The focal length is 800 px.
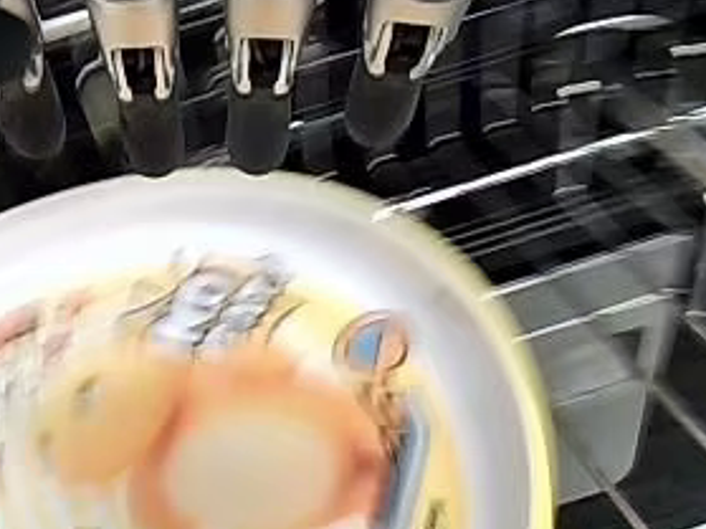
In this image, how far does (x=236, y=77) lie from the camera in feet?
0.468

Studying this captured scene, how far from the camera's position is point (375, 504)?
0.661ft

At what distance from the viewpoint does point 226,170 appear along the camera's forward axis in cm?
21.8

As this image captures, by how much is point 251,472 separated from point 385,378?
0.043m

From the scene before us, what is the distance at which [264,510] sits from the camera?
200mm

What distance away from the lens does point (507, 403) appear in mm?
206

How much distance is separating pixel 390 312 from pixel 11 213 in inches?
4.21

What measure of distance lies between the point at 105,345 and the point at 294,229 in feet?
0.206

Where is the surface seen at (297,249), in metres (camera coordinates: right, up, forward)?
(-0.016, 0.004, 0.227)

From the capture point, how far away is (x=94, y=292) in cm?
21.7

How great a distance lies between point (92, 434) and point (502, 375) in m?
0.107

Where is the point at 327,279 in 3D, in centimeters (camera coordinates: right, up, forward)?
(-0.7, -0.4, 22.7)

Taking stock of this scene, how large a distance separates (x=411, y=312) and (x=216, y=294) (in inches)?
2.11

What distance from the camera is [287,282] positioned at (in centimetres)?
22.6

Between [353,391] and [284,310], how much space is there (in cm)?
2.9

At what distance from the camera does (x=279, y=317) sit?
0.225 m

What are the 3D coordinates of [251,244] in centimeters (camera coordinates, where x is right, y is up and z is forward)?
(-2.9, 0.6, 22.6)

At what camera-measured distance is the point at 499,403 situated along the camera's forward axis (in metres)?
0.206
